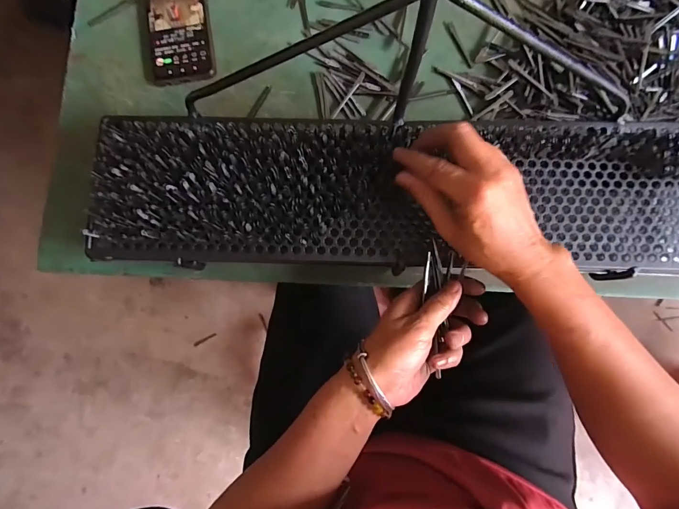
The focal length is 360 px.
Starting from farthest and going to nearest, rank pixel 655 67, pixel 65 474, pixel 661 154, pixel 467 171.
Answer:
pixel 65 474
pixel 655 67
pixel 661 154
pixel 467 171

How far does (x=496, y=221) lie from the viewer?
0.257 meters

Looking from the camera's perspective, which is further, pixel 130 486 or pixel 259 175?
pixel 130 486

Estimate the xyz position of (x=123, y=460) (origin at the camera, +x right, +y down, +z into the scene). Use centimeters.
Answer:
(-60.4, 57.9, 104.7)

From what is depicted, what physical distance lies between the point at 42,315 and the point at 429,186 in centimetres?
122.6

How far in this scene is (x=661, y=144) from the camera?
322 mm

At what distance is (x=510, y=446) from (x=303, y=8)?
1.862 ft

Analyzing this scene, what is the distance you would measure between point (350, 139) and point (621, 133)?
0.261 metres

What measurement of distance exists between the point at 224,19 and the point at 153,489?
1.136 metres

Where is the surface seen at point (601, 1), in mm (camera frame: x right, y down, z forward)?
(306, -296, 403)

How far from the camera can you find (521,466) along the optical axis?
0.378 meters

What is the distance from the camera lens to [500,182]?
9.98 inches

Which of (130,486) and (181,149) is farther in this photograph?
(130,486)

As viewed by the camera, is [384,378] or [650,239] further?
[650,239]

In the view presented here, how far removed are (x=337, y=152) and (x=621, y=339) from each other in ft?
0.900

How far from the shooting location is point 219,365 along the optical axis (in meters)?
1.004

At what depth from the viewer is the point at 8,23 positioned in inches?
47.26

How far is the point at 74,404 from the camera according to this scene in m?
1.054

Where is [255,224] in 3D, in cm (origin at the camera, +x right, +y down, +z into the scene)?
(-7.9, -2.9, 34.0)

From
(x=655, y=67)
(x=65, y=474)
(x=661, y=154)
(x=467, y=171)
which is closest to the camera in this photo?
(x=467, y=171)

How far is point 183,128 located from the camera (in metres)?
0.352

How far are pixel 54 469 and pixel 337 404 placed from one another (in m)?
1.195

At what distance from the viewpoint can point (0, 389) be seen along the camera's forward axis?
106.1 centimetres
